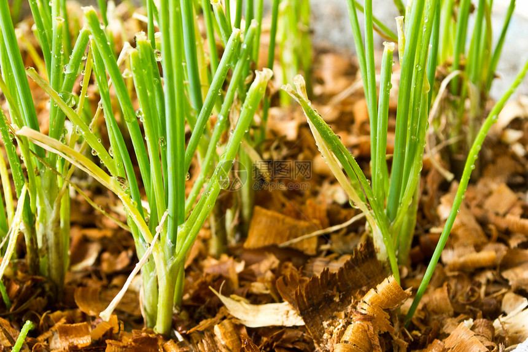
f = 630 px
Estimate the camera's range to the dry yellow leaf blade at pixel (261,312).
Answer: It's 243mm away.
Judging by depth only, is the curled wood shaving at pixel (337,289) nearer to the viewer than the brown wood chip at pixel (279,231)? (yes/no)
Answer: yes
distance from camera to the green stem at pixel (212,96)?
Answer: The depth is 208mm.
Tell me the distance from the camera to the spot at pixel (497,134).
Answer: I'd say 348mm.
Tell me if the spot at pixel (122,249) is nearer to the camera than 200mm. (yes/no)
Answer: no
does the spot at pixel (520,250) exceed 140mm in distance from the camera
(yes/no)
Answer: yes
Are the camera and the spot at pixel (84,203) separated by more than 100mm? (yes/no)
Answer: yes
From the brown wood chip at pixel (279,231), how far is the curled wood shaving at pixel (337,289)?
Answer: Straight line: 55mm.
